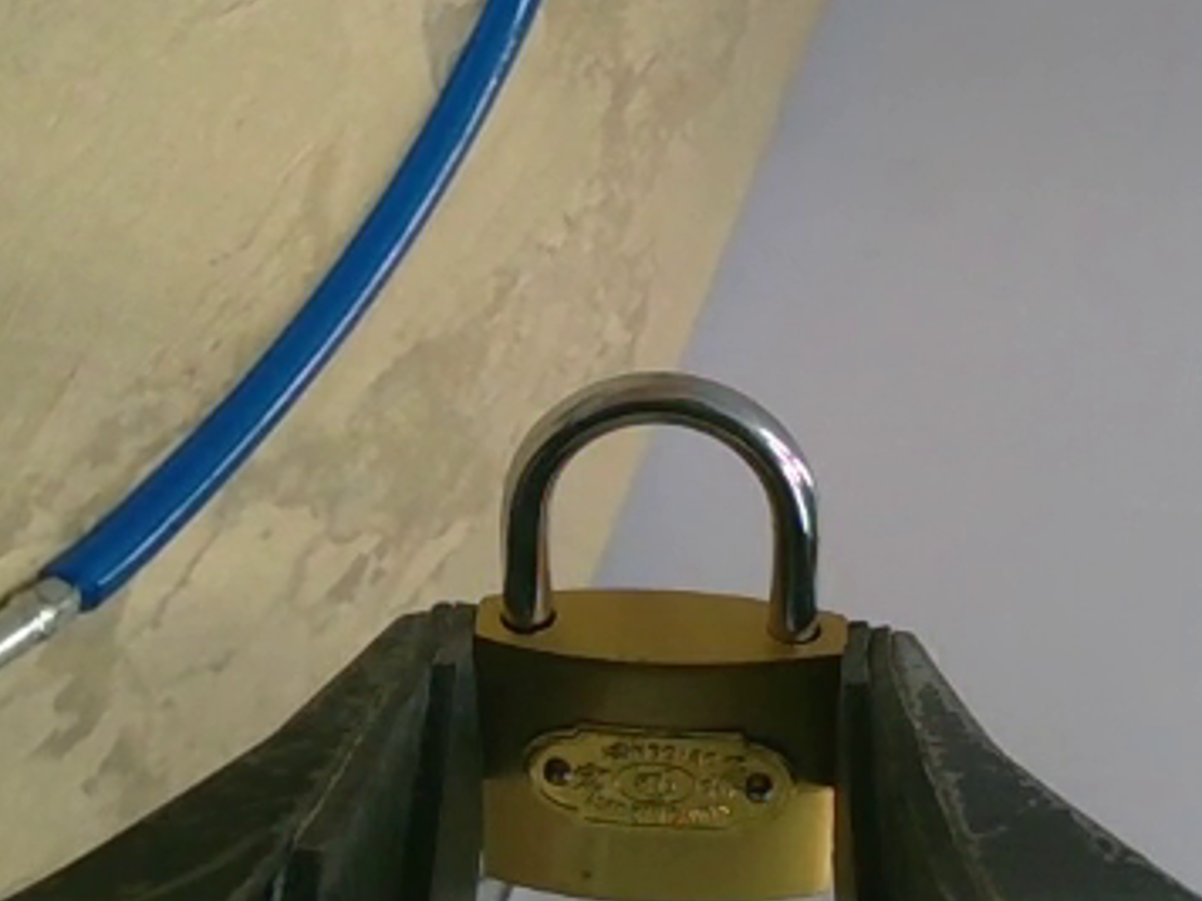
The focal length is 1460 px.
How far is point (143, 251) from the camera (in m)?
0.29
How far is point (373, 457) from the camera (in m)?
0.43
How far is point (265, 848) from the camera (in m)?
0.09
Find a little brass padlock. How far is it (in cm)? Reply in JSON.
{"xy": [656, 696], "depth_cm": 13.2}
